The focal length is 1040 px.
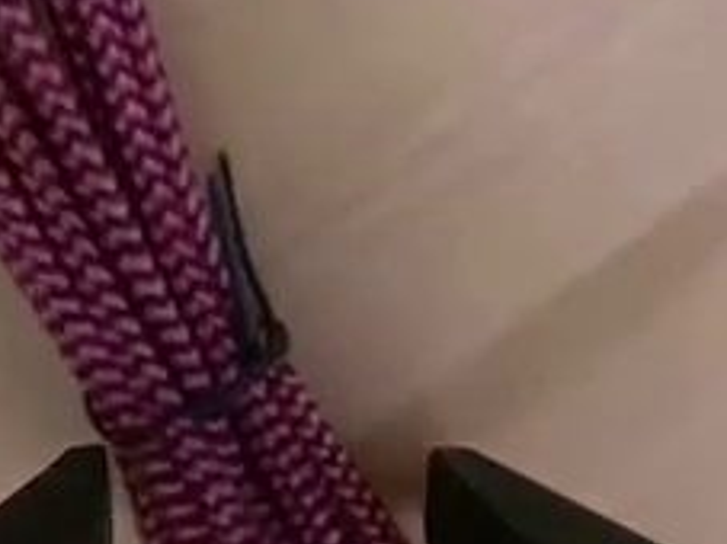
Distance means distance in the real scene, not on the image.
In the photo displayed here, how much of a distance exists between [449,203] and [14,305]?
4.7 cm

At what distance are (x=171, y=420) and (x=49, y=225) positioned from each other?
2.4 centimetres

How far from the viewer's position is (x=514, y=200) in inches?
4.43

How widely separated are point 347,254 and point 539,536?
38 millimetres

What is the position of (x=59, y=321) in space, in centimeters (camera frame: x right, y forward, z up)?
(-3.1, 10.1, -0.5)

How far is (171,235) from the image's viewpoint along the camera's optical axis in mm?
101

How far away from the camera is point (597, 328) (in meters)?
0.117

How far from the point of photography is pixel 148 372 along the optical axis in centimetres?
10.3

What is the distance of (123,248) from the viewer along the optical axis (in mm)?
100

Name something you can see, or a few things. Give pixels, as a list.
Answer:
- magenta-red USB-C cable (97, 206)

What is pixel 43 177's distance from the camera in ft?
0.318

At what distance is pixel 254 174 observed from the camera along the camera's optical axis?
10.8 cm

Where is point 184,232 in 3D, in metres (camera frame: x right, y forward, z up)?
(-0.018, 0.102, 0.004)

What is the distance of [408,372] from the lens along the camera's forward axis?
0.380 feet
